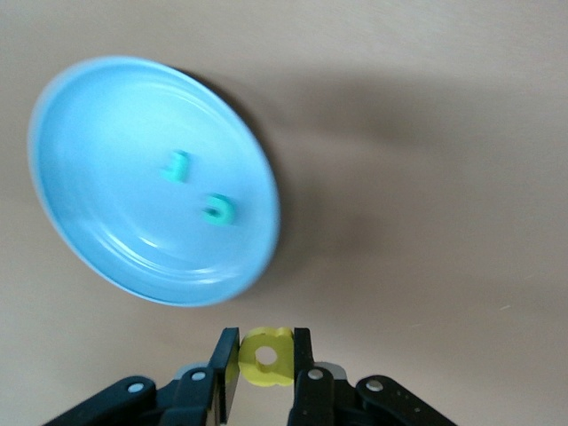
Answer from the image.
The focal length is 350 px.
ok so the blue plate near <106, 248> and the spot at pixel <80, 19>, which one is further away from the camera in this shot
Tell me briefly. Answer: The blue plate near <106, 248> is more distant.
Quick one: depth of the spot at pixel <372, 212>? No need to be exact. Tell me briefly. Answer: Depth: 25 cm.
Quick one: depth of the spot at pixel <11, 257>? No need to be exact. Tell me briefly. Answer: 35 cm or so.
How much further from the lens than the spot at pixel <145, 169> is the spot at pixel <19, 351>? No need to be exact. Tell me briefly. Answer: 15 cm, approximately.
